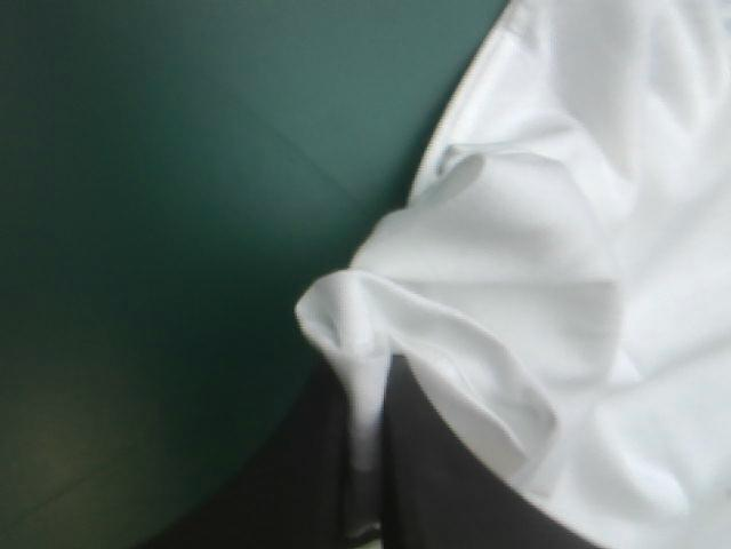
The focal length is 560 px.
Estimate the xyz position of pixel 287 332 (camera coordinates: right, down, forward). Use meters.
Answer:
(-0.026, 0.030, 0.198)

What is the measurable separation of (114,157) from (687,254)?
21.4 centimetres

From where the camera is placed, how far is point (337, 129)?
20.1 cm

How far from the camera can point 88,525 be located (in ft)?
0.616

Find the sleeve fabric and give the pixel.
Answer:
(367,344)

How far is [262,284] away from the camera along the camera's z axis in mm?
197

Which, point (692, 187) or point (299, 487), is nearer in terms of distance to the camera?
point (299, 487)

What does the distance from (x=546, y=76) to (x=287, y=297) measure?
4.97 inches

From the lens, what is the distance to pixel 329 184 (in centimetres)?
20.1

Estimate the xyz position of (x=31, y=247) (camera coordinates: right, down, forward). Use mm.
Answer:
(-107, 0, 185)

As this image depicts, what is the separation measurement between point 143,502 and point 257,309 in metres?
0.074

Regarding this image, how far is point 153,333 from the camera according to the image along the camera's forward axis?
191 mm

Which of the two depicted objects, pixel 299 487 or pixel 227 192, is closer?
pixel 299 487

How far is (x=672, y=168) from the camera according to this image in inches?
8.60

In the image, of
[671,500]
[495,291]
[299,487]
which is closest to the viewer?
[299,487]

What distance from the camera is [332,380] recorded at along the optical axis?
10.2 centimetres

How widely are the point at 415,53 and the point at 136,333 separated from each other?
0.138 metres

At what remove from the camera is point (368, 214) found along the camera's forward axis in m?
0.203
